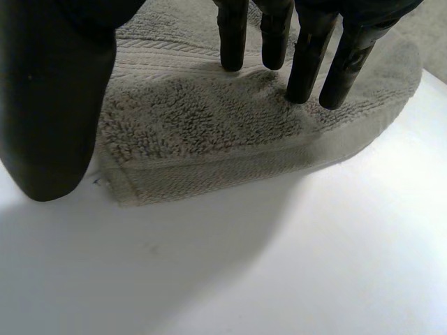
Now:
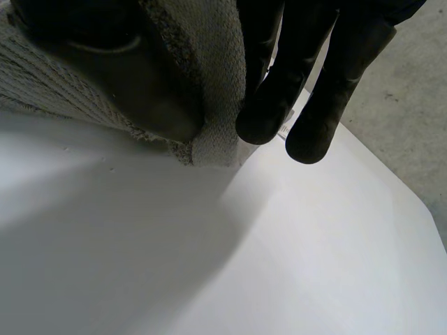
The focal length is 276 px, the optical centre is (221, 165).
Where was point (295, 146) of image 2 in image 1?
moved
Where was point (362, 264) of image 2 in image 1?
out of view
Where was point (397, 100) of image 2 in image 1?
out of view
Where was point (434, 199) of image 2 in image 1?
out of view
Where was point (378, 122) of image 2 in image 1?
out of view
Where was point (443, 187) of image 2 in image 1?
out of view
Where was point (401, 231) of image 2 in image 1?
out of view
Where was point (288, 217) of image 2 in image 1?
out of view
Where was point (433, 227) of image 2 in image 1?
out of view
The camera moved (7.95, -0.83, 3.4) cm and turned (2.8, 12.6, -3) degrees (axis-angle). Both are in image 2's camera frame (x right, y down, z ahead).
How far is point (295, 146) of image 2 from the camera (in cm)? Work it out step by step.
Match in image 1: it moved, so can't triangulate
Estimated depth: about 11.3 cm
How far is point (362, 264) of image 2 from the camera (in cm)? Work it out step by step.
Match in image 1: out of view, so can't triangulate
Estimated depth: about 24.5 cm
